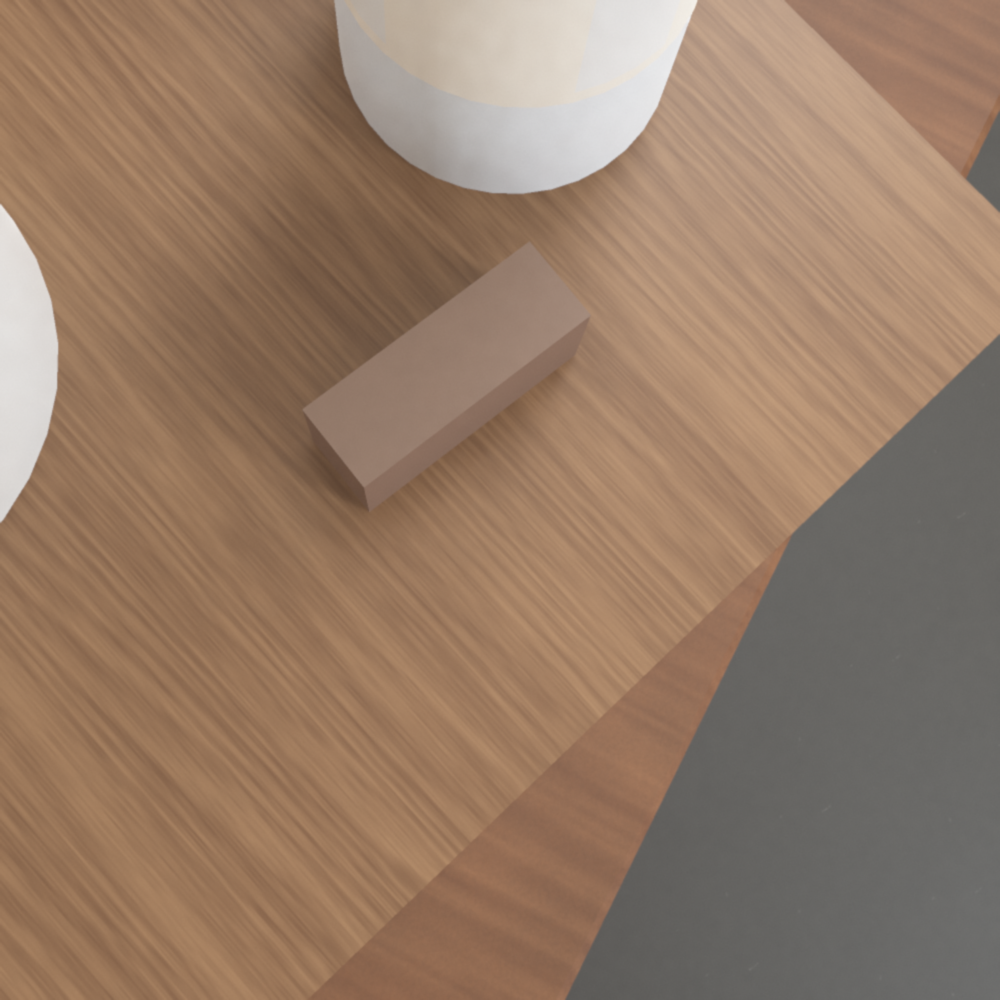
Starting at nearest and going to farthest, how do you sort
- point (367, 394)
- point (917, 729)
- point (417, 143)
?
point (367, 394)
point (417, 143)
point (917, 729)

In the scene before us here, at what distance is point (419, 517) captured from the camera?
27.4 cm

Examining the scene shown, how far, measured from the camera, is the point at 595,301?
0.285 meters

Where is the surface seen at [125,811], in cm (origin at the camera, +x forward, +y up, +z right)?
(25.9, -6.3, -7.5)

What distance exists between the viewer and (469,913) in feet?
0.853

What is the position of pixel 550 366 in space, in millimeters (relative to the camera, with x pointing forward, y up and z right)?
(274, 28, 11)

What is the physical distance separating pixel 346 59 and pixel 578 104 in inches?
2.30

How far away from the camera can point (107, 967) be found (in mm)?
254

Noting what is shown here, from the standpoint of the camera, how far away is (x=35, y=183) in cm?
28.3

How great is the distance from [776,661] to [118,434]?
39.92 inches

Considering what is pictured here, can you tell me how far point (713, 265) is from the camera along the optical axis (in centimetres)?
28.9

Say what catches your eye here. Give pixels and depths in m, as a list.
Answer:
- block [447,376]: 0.252 m

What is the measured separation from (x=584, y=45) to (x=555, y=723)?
0.133 meters

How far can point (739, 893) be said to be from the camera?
1173 mm

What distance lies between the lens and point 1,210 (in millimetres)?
264

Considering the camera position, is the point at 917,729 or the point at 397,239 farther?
the point at 917,729

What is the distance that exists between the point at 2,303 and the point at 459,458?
3.77 inches

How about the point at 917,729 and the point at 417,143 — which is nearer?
the point at 417,143
